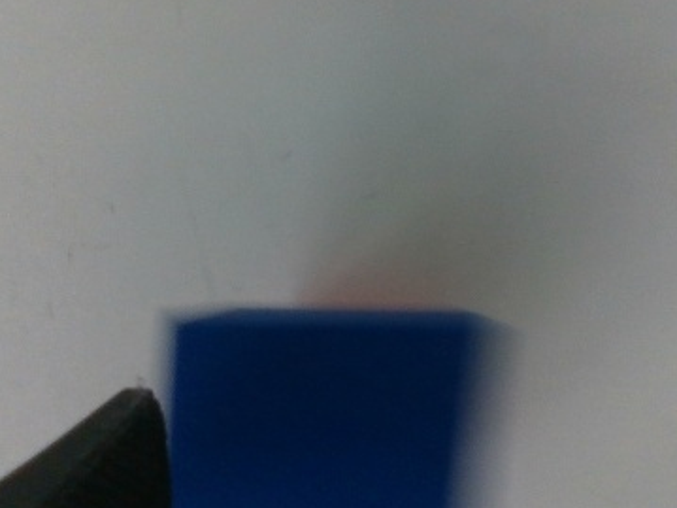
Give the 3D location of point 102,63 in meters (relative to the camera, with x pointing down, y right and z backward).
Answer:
(-0.061, -0.075, -0.275)

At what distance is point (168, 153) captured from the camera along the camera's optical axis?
0.274m

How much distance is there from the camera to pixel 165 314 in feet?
0.893

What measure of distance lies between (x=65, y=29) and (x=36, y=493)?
216mm

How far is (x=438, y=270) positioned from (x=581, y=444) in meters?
0.071

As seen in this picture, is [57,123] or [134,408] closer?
[134,408]

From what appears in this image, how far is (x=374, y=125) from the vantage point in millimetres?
276

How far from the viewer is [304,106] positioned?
0.906 ft

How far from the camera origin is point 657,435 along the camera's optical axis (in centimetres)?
27.0

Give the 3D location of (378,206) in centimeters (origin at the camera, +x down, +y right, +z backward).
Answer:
(-1.5, 1.3, -27.5)

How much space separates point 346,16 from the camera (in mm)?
277

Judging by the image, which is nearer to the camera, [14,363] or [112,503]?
[112,503]

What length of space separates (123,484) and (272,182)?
0.176 metres

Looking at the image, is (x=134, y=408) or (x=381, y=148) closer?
(x=134, y=408)

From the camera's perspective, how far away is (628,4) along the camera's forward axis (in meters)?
0.278

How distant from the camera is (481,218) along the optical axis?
27.5 cm

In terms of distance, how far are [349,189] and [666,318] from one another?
0.110 metres

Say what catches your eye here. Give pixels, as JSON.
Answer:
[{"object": "blue cube", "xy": [330, 437]}]
